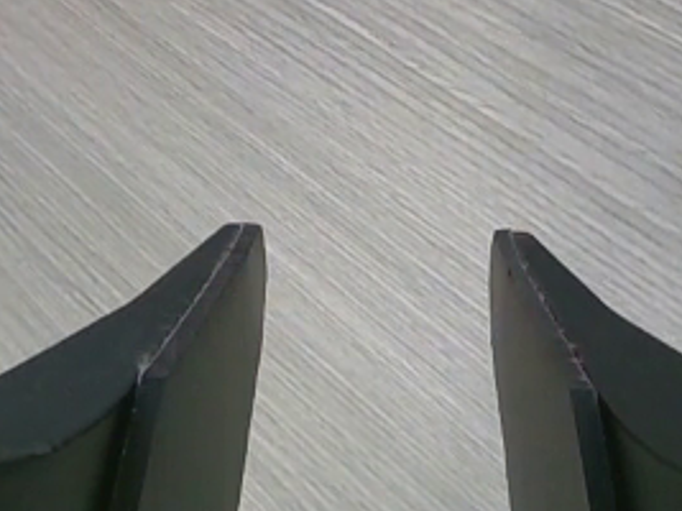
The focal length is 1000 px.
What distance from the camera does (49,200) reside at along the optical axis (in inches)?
16.42

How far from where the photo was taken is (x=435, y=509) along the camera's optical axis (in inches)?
12.84

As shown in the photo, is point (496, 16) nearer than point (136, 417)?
No

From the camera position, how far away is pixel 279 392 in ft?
1.175

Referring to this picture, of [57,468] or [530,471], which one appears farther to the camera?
[530,471]

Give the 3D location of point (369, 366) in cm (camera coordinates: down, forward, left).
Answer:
(3.6, 33.4, -0.9)

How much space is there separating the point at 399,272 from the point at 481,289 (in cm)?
2.9

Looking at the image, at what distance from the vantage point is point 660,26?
0.263 m

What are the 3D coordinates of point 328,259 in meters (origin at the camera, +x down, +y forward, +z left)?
(0.001, 0.338, 0.004)

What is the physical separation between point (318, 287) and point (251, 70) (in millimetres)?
79

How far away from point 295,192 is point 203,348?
0.241 m

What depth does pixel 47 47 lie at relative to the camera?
0.408 meters

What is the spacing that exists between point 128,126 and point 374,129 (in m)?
0.113

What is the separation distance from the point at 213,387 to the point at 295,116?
23.5cm

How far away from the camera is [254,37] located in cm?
34.5

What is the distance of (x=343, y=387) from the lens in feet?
1.120

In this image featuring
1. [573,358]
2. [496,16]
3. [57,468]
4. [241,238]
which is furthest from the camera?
[496,16]

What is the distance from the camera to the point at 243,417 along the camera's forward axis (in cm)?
13.6

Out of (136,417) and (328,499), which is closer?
(136,417)

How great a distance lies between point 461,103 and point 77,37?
0.577 ft

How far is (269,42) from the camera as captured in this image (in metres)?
0.341

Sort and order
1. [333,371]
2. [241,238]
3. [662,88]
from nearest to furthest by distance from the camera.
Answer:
[241,238] → [662,88] → [333,371]

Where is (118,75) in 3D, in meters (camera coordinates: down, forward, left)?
(-0.070, 0.386, 0.086)
